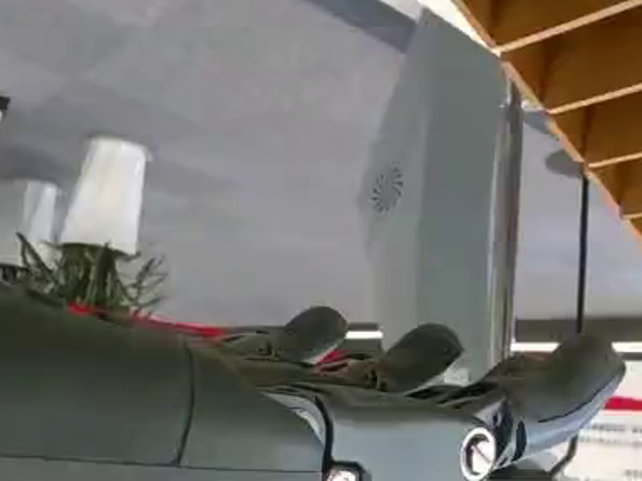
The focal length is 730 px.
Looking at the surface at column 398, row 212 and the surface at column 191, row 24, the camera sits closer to the surface at column 398, row 212.
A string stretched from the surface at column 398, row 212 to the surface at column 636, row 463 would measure 16ft.
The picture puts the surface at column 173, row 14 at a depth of 6ft.
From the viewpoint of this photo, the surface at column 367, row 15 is 6ft away.
